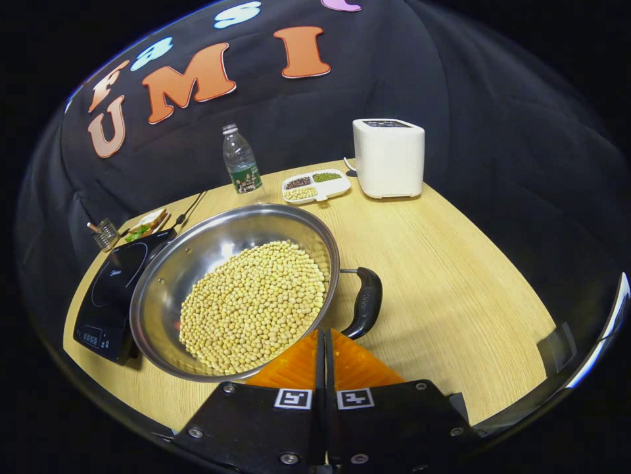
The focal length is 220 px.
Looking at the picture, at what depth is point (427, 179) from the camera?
0.75 meters

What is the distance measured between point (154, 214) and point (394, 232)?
0.64 m

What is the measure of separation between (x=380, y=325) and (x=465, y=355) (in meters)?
0.10

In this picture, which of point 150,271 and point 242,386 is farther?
point 150,271

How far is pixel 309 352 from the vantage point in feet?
0.34

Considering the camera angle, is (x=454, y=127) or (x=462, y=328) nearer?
(x=462, y=328)

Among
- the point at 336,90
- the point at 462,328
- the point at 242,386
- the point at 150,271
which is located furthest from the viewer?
the point at 336,90

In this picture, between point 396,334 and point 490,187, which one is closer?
point 396,334

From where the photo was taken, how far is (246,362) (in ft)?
0.56

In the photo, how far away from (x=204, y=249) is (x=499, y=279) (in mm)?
438

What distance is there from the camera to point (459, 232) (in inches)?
11.38

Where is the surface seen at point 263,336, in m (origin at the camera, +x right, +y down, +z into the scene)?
(-0.056, 0.118, 0.195)

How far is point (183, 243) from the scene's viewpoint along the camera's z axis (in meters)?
0.28

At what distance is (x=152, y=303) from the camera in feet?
0.69

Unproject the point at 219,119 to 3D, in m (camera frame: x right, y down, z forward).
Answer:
(-0.318, -0.440, 0.539)

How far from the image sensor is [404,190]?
36.7cm

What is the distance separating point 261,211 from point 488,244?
36.5cm

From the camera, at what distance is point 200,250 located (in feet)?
0.96

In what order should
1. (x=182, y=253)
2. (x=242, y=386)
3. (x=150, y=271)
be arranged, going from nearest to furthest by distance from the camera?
(x=242, y=386), (x=150, y=271), (x=182, y=253)

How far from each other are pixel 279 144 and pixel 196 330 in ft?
2.11

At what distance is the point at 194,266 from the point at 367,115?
2.300 feet

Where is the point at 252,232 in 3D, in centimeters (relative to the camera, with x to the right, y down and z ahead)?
(-9.6, -0.8, 31.2)

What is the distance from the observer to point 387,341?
17.9 centimetres
